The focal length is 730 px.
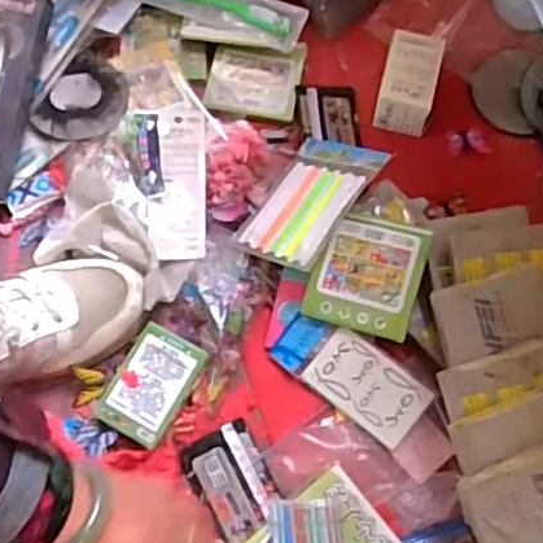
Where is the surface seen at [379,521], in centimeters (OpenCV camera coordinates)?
(8.5, 19.8, 58.1)

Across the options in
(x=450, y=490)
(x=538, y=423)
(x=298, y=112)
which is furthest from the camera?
(x=298, y=112)

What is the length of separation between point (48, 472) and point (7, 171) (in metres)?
0.344

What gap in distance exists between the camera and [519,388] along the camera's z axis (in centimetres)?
53.9

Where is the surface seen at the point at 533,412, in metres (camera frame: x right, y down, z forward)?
(0.188, 0.102, 0.526)

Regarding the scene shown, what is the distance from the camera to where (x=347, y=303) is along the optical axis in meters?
0.612

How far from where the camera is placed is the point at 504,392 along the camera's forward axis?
53.8cm

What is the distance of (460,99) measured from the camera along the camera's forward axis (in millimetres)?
731

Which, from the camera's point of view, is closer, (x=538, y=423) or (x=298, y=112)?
(x=538, y=423)

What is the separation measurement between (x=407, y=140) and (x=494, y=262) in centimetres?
19.0

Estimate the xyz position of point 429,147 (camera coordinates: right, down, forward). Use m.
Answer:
(0.156, -0.123, 0.724)

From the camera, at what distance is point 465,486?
51.4cm

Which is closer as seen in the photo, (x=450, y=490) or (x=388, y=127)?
(x=450, y=490)

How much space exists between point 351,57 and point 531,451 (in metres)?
0.425

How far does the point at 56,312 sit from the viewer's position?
1.919 feet

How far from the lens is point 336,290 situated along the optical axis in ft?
2.021

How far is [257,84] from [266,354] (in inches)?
10.77

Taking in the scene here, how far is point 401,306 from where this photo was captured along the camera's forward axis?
60.1 cm

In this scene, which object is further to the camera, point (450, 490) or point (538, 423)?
point (450, 490)

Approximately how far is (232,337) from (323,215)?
0.129 meters

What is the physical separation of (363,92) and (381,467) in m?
0.364

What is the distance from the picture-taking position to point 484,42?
2.556 feet

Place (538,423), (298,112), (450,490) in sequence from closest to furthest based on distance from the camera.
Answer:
(538,423) < (450,490) < (298,112)
